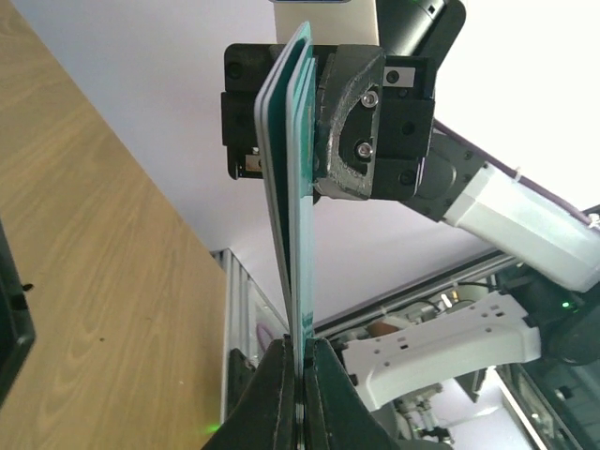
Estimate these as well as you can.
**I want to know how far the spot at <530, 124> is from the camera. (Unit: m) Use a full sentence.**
Looking through the camera, the spot at <530, 124> is about 0.584 m away.

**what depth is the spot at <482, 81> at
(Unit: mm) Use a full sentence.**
The spot at <482, 81> has a depth from the camera of 530 mm.

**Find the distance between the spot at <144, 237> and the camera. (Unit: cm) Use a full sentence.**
Measured from the camera, the spot at <144, 237> is 42.1 cm away.

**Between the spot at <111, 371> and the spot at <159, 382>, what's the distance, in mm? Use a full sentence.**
The vector from the spot at <111, 371> to the spot at <159, 382> has a length of 61 mm.

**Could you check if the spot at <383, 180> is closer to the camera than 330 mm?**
Yes

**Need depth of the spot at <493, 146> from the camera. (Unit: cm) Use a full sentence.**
Relative to the camera, the spot at <493, 146> sits at a depth of 60.1 cm.

